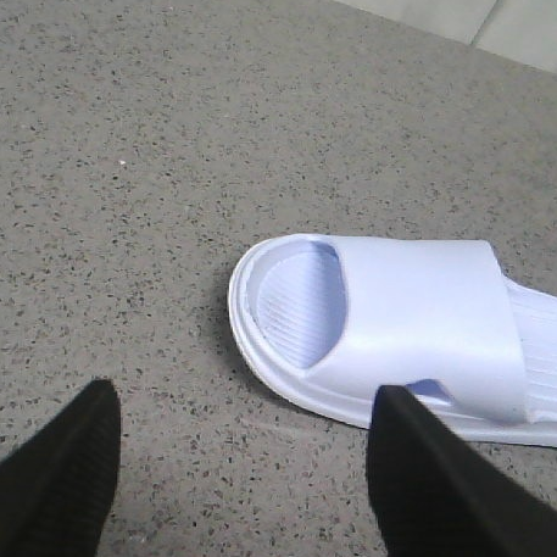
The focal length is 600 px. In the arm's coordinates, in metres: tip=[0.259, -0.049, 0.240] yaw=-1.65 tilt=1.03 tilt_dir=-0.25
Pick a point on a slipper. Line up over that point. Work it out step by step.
Slipper: pixel (340, 317)
Where the gripper would land: (129, 555)
Gap right in the picture ~ 0.076 m
Gap up in the picture ~ 0.097 m
Picture right, in the arm's axes = (cos(yaw), sin(yaw)) = (cos(-1.65), sin(-1.65)) = (-0.079, -0.997)
Picture up, in the arm's axes = (-sin(yaw), cos(yaw)) = (0.997, -0.079)
Move = gap right * picture right + gap up * picture up = 0.076 * (-0.079, -0.997) + 0.097 * (0.997, -0.079) = (0.091, -0.083) m
Target = tip + move = (0.259, -0.049) + (0.091, -0.083) = (0.350, -0.132) m
Distance to move = sqrt(0.091**2 + (-0.083)**2) = 0.123 m
Lined up to begin with (within 0.02 m)? 0.123 >= 0.02, so no
